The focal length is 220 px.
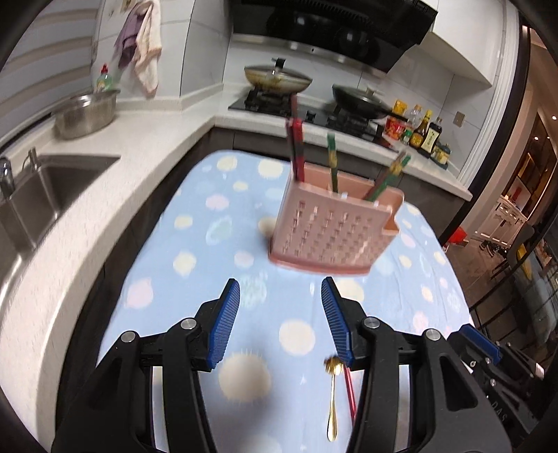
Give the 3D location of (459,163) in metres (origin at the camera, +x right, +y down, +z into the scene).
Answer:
(1.075, -0.374, 0.905)

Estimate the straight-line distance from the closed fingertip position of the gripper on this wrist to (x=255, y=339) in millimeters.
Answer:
152

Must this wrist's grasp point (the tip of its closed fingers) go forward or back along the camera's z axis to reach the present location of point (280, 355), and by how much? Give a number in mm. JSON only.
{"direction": "forward", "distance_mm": 97}

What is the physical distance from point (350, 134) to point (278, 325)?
0.810m

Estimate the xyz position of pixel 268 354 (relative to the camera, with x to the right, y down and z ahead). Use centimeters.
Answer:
(-1.3, 15.6, 22.6)

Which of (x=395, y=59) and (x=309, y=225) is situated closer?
(x=309, y=225)

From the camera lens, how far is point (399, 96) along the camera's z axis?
102.6 cm

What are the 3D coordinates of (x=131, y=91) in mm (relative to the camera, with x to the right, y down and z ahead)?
(-569, -516, 553)

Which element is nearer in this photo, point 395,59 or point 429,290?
point 429,290

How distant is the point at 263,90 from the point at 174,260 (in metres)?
0.848

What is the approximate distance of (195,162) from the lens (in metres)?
0.590

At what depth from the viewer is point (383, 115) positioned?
80.7cm

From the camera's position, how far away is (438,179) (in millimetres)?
777

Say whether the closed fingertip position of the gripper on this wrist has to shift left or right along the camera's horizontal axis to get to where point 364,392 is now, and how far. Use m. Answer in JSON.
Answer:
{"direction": "right", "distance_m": 0.025}

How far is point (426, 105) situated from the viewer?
103.0cm

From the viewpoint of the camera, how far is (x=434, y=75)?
0.869 meters

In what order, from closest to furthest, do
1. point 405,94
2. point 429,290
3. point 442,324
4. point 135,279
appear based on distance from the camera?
1. point 135,279
2. point 442,324
3. point 429,290
4. point 405,94

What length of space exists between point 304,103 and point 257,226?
1035mm

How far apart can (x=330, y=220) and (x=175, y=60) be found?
0.739 m

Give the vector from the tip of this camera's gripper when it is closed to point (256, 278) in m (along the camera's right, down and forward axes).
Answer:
(-0.033, 0.041, 0.173)

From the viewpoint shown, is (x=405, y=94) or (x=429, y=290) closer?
(x=429, y=290)

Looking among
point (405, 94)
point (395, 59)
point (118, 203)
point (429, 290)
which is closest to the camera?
point (118, 203)

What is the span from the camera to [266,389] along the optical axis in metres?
0.194

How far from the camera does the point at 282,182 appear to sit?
0.500 meters

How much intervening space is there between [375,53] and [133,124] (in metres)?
1.175

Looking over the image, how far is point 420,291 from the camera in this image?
0.348m

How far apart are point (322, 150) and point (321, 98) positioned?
605 mm
